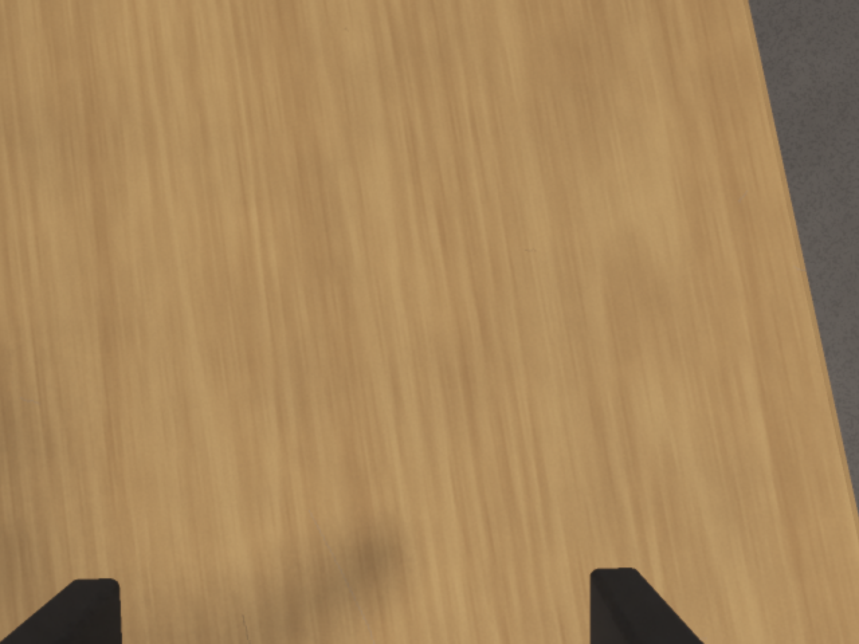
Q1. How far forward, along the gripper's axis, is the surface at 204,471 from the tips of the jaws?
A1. 108 mm

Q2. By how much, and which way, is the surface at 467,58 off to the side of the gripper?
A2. right by 25 mm

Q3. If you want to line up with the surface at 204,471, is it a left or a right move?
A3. left

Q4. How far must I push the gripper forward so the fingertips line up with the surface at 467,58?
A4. 122 mm

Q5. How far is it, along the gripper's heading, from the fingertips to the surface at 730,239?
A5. 105 mm

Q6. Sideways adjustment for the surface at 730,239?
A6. right by 95 mm

